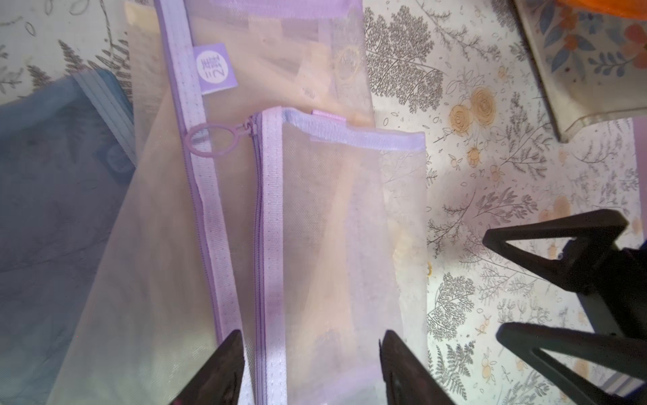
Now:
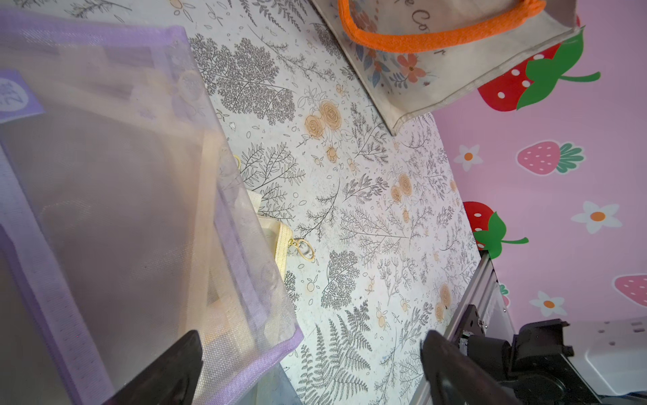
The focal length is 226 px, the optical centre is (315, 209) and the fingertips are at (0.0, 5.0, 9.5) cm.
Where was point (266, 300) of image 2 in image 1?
[372, 308]
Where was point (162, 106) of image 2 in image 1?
[322, 84]
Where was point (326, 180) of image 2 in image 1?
[459, 187]
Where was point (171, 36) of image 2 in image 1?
[348, 5]
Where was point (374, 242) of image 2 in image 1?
[501, 276]
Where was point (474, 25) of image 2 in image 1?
out of view
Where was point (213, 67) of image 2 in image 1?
[365, 41]
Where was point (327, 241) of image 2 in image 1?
[444, 260]
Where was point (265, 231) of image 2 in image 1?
[387, 233]
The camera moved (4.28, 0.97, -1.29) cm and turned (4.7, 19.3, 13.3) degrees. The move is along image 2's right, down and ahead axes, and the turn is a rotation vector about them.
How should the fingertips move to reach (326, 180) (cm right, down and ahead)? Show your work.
Match in image 1: (459, 187)
Lens distortion: small
Without the rotation = (459, 187) rotated by (-4.7, -19.3, -13.3) degrees = (362, 187)
Shift in x = 362 - 326 = 36 px
Pixels from centre = 362 - 315 = 47 px
Depth = (focal length * move right - pixels from centre * move ahead) / shift = (226 * 4.28 - 47 * (-1.29)) / 36 = (967.28 - (-60.63)) / 36 = 1027.91 / 36 = 28.6 cm
Right of the camera ~ 1.4 cm
Down from the camera ~ -3.5 cm
Offset = (right, down, depth) - fingertips = (1.4, -3.5, 28.6) - (0.0, 5.0, 9.5) = (1.4, -8.5, 19.1) cm
Would closing now pinch that exact spot? no
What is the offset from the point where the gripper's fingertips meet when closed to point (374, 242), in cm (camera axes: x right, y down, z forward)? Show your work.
Match in image 1: (501, 276)
Lens distortion: small
Without the rotation = (501, 276) rotated by (-4.7, -19.3, -13.3) degrees = (410, 252)
Shift in x = 410 - 374 = 36 px
Pixels from centre = 410 - 315 = 95 px
Depth = (focal length * move right - pixels from centre * move ahead) / shift = (226 * 4.28 - 95 * (-1.29)) / 36 = (967.28 - (-122.55)) / 36 = 1089.83 / 36 = 30.3 cm
Right of the camera ~ 7.9 cm
Down from the camera ~ 4.1 cm
Offset = (right, down, depth) - fingertips = (7.9, 4.1, 30.3) - (0.0, 5.0, 9.5) = (7.9, -0.9, 20.8) cm
Would closing now pinch that exact spot? no
